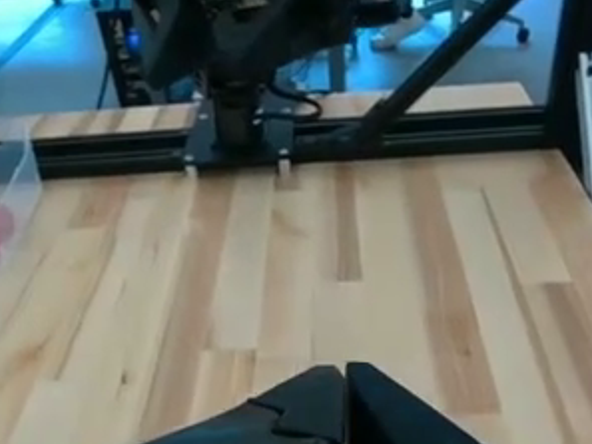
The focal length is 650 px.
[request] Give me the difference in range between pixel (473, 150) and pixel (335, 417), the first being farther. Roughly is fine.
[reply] roughly 66 cm
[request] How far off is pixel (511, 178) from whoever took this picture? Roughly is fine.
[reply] roughly 70 cm
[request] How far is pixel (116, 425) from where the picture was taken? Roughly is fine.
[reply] roughly 46 cm
